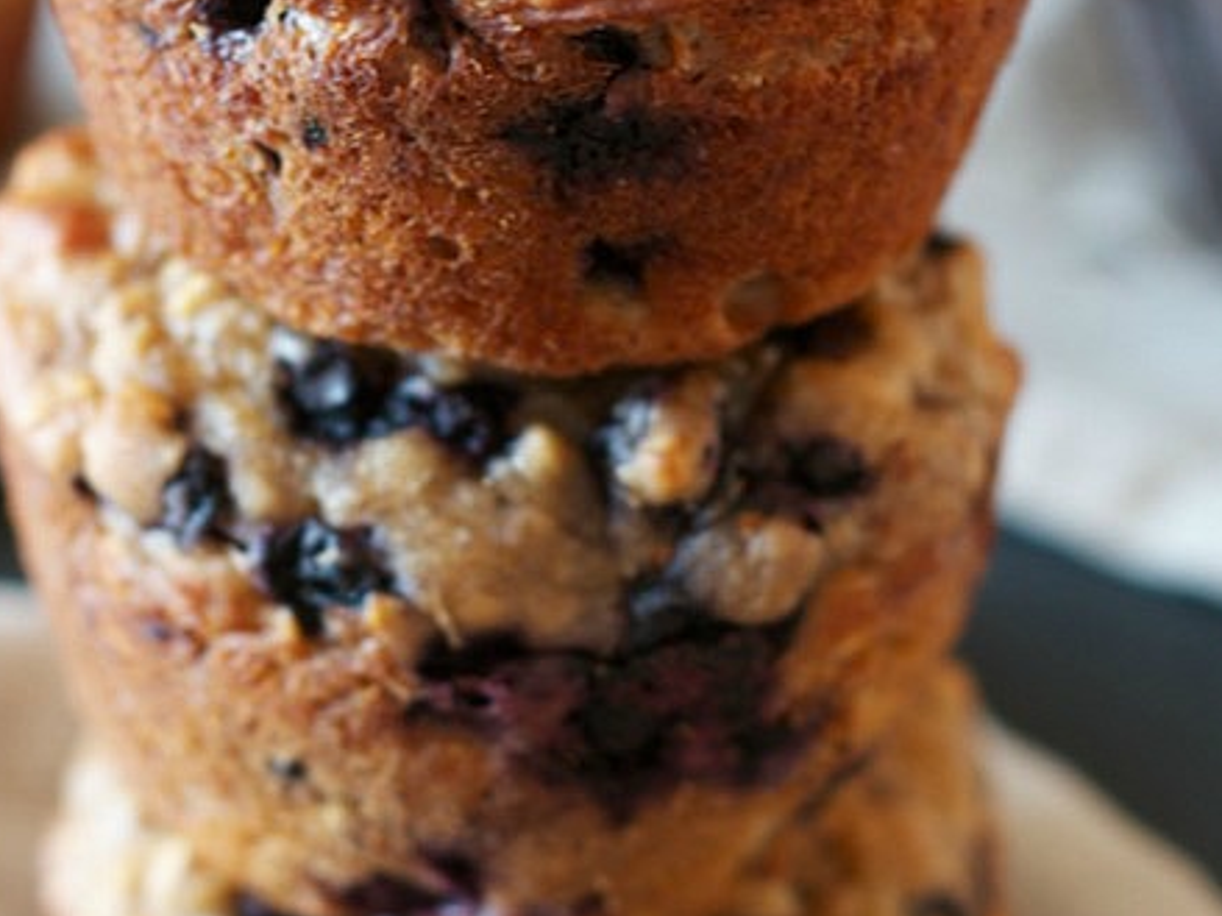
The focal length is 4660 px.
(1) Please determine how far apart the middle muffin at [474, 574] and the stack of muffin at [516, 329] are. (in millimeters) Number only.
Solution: 18
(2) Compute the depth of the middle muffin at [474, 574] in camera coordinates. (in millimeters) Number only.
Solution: 313
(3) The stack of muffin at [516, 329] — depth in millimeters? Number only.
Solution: 308
